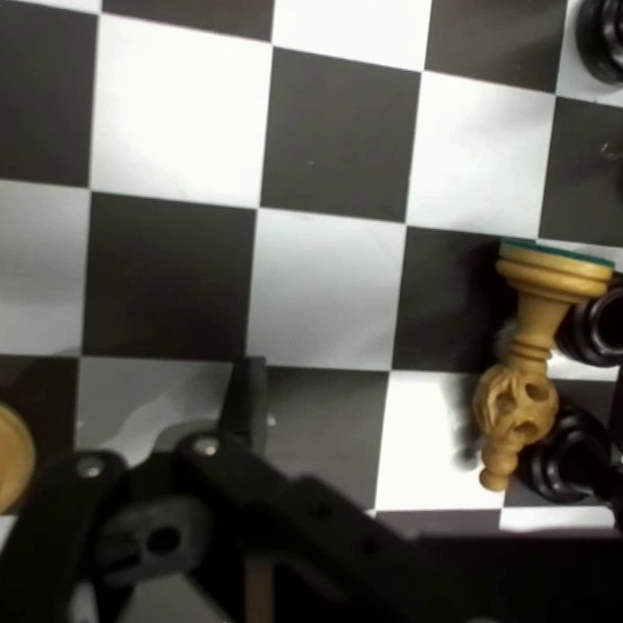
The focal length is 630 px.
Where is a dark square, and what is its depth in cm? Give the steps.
Pixel: (342, 118)
Opposite edges: (330, 213), (347, 60)
Size in pixels = sqrt((347 - 330)^2 + (213 - 60)^2) = 154 px
Real size: about 3.8 cm
Depth = focal length * real size / size in pixels = 630 * 3.8 / 154 = 15.5 cm
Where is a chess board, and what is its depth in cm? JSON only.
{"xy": [149, 189], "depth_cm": 15.1}
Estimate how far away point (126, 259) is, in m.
0.151
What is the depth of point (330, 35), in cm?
15.7
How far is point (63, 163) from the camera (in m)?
0.145
